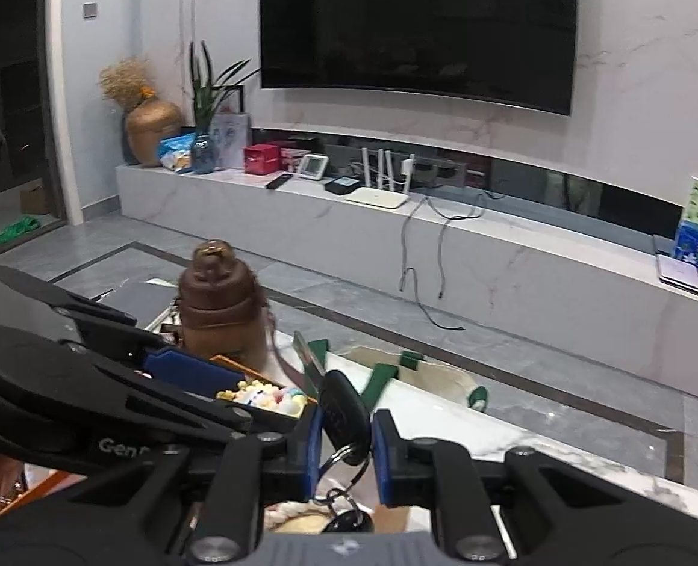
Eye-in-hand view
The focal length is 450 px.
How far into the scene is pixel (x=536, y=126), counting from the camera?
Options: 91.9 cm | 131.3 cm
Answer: 131.3 cm
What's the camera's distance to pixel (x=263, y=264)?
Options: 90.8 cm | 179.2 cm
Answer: 179.2 cm
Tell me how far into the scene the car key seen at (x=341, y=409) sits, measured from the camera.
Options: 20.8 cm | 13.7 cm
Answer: 13.7 cm
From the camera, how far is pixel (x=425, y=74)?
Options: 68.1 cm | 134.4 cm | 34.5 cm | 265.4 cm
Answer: 134.4 cm
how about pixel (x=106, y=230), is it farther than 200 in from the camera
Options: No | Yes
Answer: No
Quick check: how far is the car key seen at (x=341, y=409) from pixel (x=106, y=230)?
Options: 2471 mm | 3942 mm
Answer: 2471 mm
